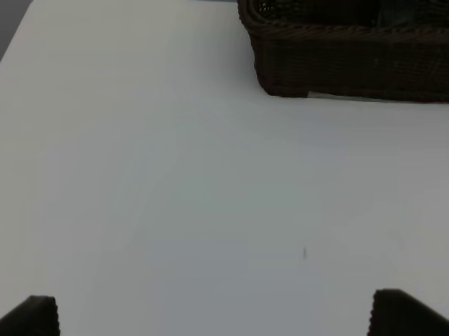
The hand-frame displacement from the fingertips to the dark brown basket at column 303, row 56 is 100 mm right, 13 mm up and 385 mm forward.
